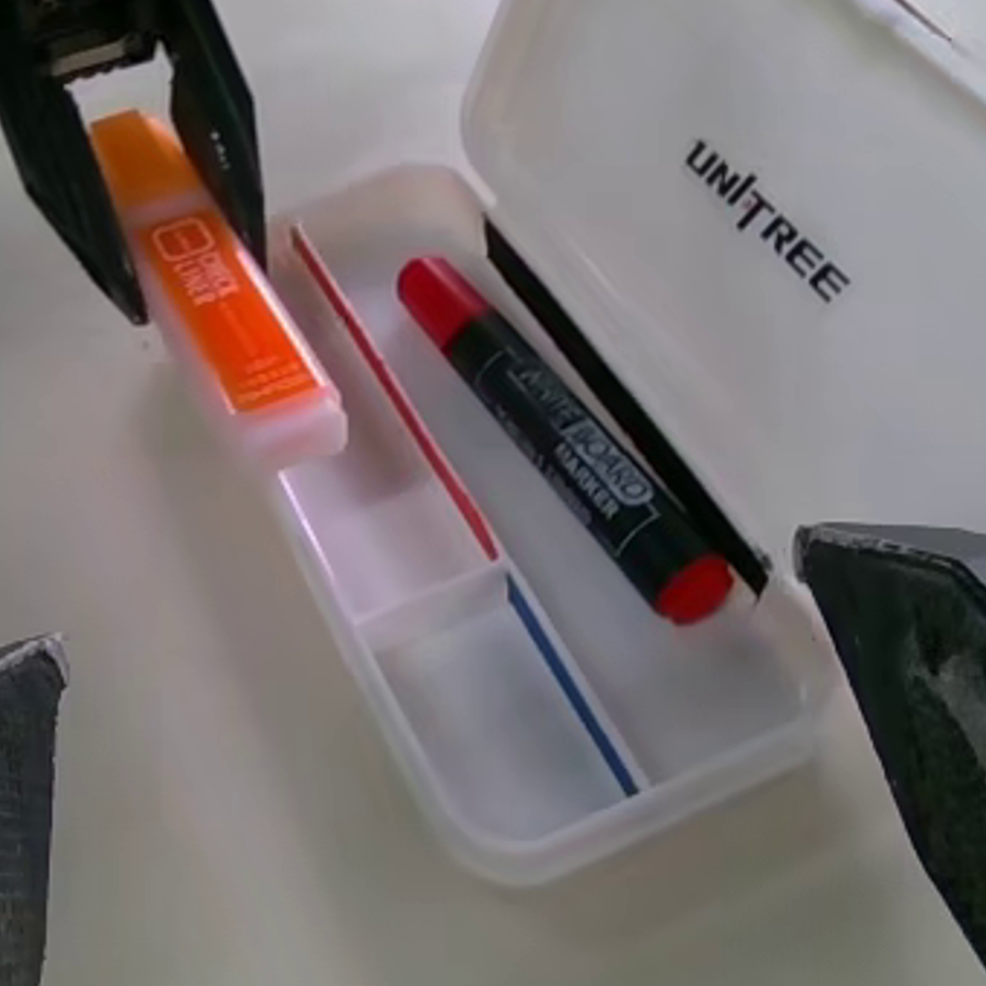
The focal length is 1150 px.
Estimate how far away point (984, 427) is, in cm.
20.4
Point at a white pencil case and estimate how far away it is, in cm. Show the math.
Position in the image: (932, 274)
Edge pixels: (387, 738), (962, 58)
Size in the image = √((962 - 387)² + (738 - 58)²) = 891 px
True size ≈ 16.4 cm
Distance = focal length · true size / size in the image = 1150 · 16.4 / 891 = 21.2 cm
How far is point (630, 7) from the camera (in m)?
0.267
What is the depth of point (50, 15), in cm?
25.1
